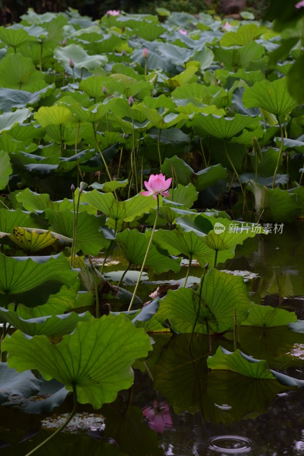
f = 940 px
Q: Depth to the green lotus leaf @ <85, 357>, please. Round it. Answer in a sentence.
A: It's 3.0 metres away.
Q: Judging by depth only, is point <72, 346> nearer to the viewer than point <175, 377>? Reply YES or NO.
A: YES
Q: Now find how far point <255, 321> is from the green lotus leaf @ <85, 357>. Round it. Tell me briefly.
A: Best guess: 1.3 metres.
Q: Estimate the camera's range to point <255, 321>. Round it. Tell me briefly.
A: About 4.1 metres from the camera.
